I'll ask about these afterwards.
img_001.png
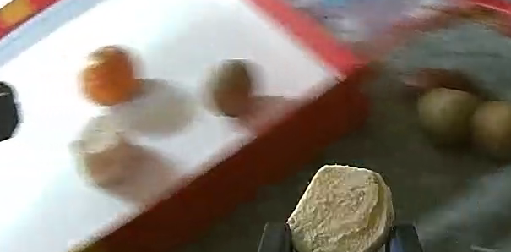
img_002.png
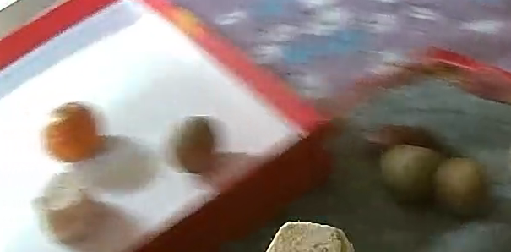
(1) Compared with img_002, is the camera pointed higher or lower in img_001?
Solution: lower
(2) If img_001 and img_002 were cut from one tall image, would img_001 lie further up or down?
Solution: down
